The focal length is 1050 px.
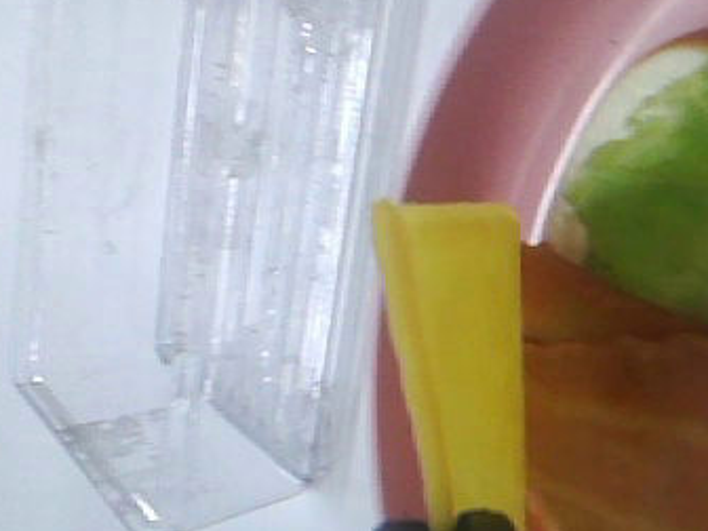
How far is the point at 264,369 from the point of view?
0.330m

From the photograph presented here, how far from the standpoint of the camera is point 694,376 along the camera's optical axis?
0.151 metres

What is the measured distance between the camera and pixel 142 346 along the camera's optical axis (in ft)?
1.301

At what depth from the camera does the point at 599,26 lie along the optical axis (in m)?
0.189

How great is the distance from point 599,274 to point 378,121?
11.8cm

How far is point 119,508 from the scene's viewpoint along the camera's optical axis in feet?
0.959

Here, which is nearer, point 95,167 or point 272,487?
point 272,487

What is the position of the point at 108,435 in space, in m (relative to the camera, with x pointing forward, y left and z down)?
(0.335, 0.077, 0.053)

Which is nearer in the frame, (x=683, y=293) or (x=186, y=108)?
(x=683, y=293)

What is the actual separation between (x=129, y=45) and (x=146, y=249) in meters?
0.072

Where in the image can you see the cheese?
(456, 359)

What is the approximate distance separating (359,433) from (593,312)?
0.132 metres

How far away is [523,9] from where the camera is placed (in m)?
0.191

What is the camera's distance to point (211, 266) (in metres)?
0.359

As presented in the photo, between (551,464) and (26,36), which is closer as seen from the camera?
(551,464)

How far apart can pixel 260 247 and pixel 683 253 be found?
0.627 feet

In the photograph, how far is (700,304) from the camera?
15.5 cm

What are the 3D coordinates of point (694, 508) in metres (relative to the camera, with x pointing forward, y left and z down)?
(0.150, -0.050, 0.036)
